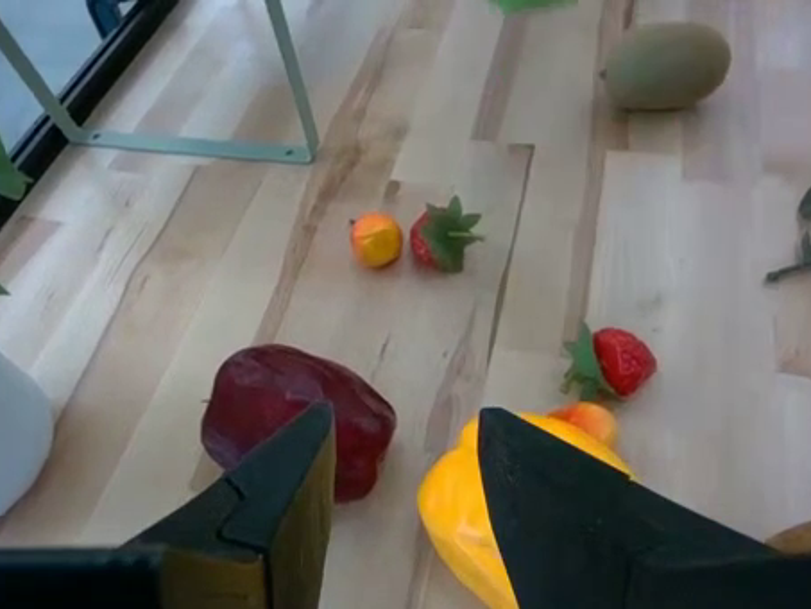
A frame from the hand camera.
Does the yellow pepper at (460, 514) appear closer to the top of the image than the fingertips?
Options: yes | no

no

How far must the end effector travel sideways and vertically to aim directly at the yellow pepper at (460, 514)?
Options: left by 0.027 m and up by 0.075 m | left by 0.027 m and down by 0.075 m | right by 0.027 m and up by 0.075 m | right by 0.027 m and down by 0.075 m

right by 0.027 m and down by 0.075 m

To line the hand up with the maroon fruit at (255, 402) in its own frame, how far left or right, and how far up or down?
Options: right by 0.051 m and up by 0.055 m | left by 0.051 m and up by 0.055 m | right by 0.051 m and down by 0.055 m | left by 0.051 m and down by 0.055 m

left by 0.051 m and down by 0.055 m

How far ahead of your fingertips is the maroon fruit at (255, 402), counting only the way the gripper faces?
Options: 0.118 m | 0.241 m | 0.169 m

0.118 m

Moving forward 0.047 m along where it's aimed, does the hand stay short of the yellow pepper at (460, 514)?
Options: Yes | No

Yes

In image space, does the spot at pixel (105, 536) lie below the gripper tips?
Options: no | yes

yes

